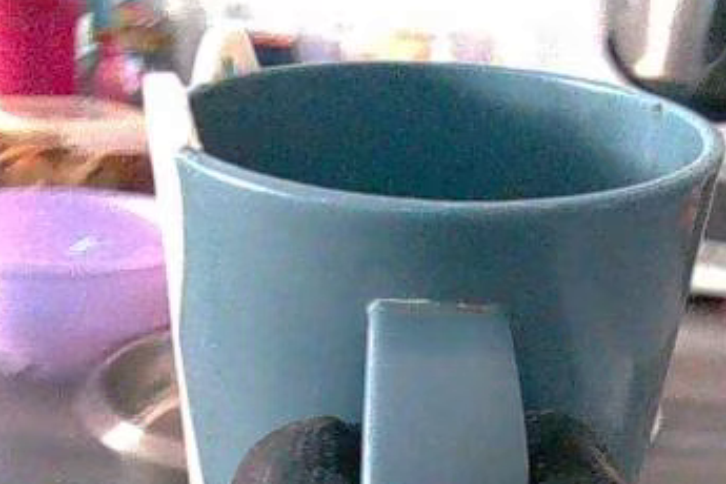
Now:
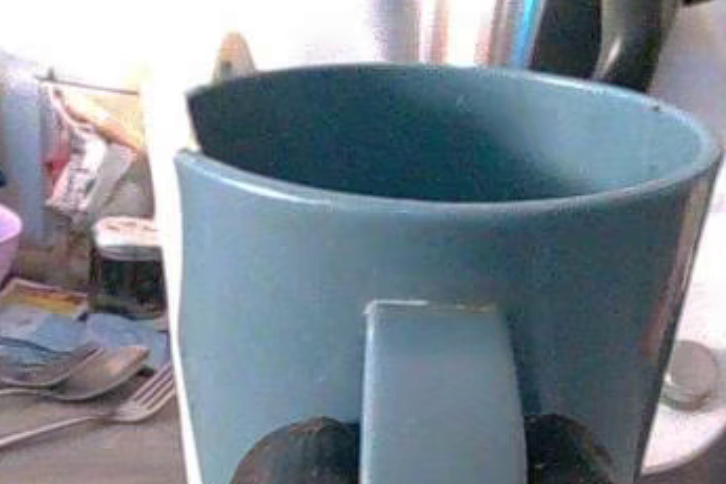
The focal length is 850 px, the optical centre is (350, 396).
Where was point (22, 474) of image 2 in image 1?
hidden
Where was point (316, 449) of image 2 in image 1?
on the gripper
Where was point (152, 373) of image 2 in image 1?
hidden
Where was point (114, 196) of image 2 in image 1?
hidden
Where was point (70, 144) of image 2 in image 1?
hidden
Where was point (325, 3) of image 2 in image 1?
out of view
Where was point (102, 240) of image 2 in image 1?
hidden
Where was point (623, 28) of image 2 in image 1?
out of view
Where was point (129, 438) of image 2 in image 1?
hidden
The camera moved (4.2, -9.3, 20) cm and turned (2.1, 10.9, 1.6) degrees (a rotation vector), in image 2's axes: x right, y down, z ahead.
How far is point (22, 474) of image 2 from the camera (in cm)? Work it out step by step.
Same point in image 1: hidden, so can't triangulate
Estimated depth ≈ 36.5 cm
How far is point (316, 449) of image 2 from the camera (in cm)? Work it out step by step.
Same point in image 1: it moves with the camera, so can't triangulate
Estimated depth ≈ 8.6 cm
